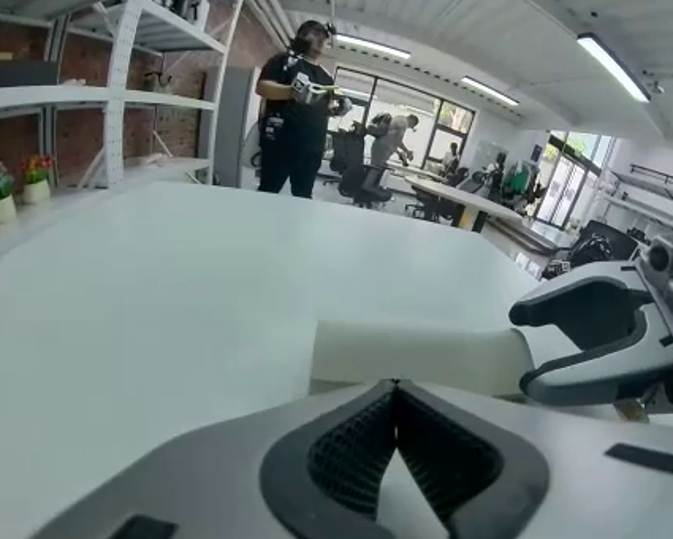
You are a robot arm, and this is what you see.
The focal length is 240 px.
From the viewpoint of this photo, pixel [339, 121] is 457.3 cm away.
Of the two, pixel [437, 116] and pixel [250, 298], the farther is pixel [437, 116].
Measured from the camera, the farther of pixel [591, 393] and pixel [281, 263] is pixel [281, 263].
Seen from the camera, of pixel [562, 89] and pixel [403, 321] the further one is pixel [562, 89].
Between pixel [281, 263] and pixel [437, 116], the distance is 543.5 cm.
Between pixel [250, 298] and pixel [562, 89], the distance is 477.9 cm.
